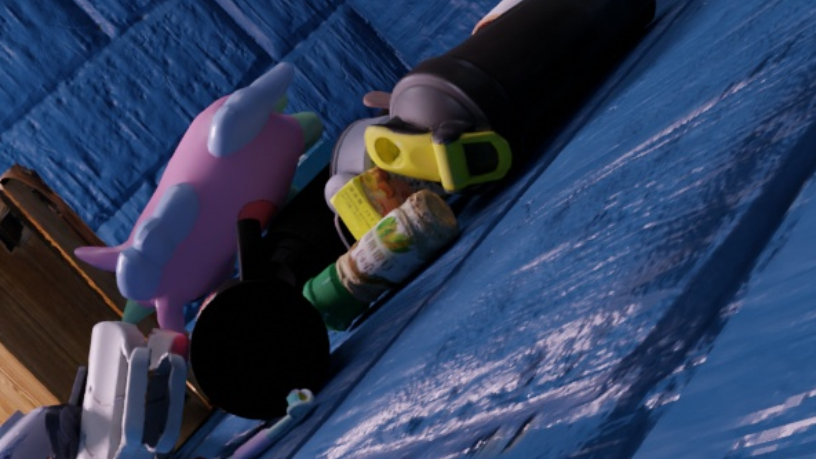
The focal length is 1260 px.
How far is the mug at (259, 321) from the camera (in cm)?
78.0
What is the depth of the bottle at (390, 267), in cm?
82.1
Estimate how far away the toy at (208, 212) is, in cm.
98.2
